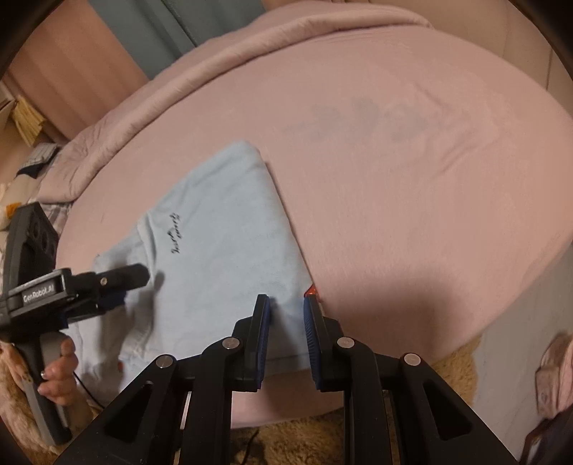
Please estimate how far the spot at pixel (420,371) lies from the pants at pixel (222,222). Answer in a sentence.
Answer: The segment joining the spot at pixel (420,371) and the pants at pixel (222,222) has a length of 149mm.
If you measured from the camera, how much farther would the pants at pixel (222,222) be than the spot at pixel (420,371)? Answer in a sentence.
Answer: The depth of the pants at pixel (222,222) minus the depth of the spot at pixel (420,371) comes out to 102mm.
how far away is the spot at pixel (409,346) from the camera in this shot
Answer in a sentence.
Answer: Looking through the camera, the spot at pixel (409,346) is about 93mm away.
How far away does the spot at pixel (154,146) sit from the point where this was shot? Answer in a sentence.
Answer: The image puts the spot at pixel (154,146) at a depth of 381mm.
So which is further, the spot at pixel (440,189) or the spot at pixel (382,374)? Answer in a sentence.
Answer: Comparing how far the spot at pixel (440,189) and the spot at pixel (382,374) are from the camera, the farther is the spot at pixel (440,189).
